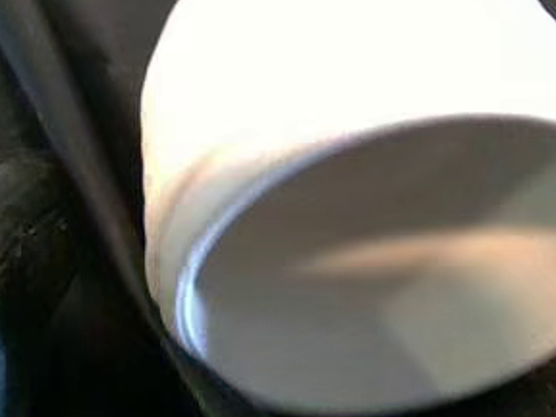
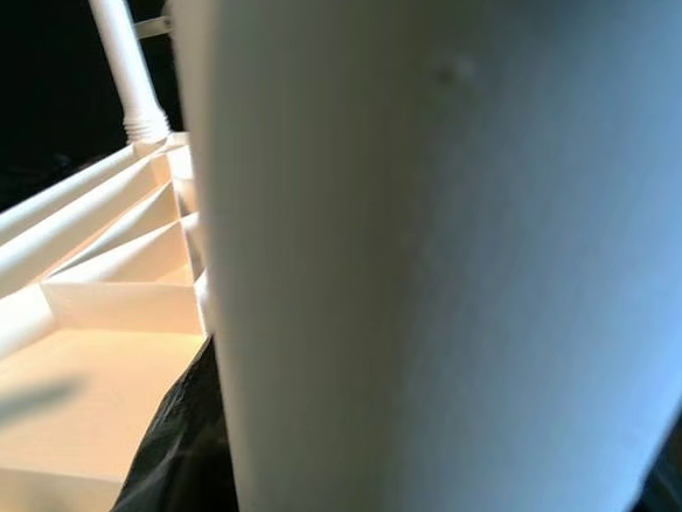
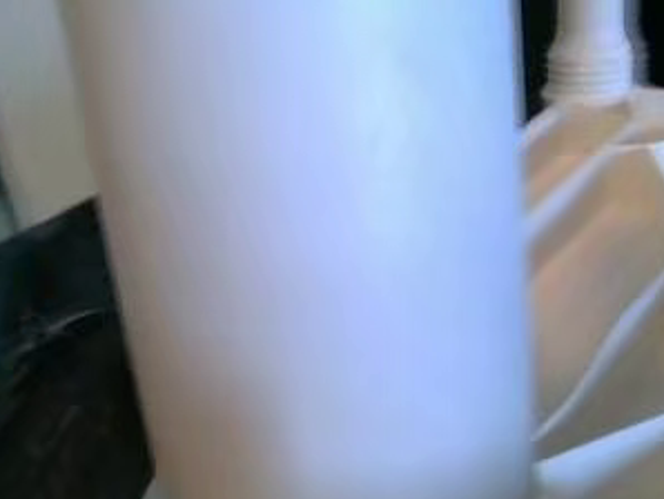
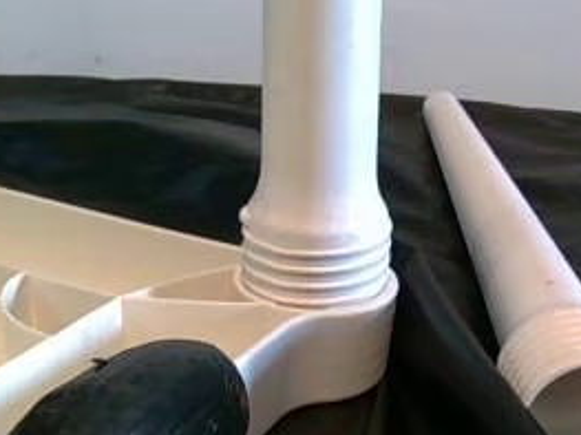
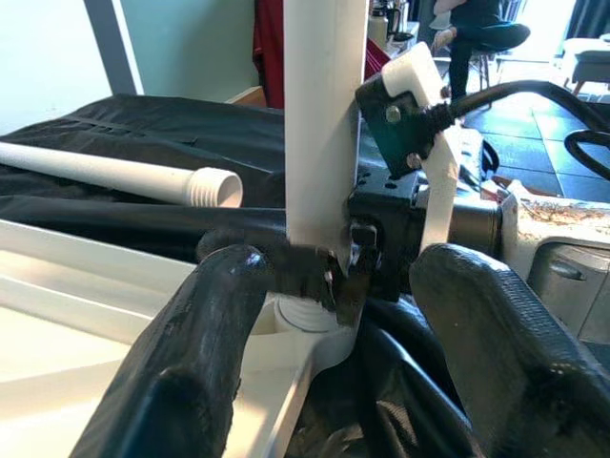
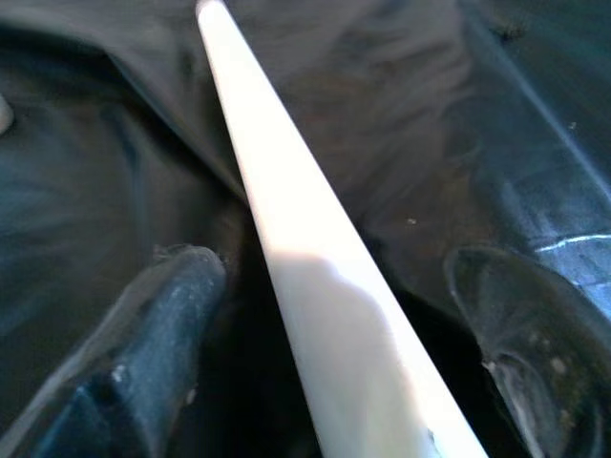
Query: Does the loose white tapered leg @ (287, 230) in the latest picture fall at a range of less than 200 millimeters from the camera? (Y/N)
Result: Y
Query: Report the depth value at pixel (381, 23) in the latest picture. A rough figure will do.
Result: Estimated at 225 millimeters.
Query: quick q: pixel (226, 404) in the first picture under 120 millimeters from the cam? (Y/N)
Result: Y
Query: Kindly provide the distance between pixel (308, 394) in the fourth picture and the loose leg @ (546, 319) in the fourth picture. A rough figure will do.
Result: My estimate is 72 millimeters.
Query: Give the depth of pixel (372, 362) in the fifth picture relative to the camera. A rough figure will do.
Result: Roughly 204 millimeters from the viewpoint.
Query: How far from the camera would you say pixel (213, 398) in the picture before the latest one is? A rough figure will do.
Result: It's 62 millimeters away.
